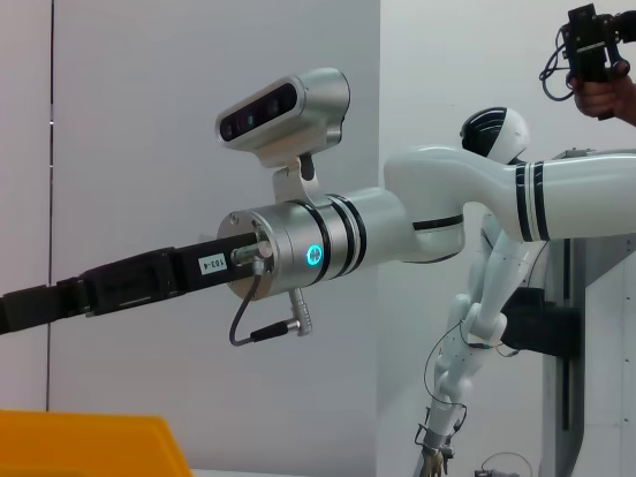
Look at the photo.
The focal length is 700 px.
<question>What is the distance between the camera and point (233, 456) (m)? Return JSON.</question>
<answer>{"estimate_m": 0.83}</answer>
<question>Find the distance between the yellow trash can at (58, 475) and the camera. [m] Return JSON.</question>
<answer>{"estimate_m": 0.42}</answer>
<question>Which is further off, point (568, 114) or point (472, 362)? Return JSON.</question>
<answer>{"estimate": "point (568, 114)"}</answer>
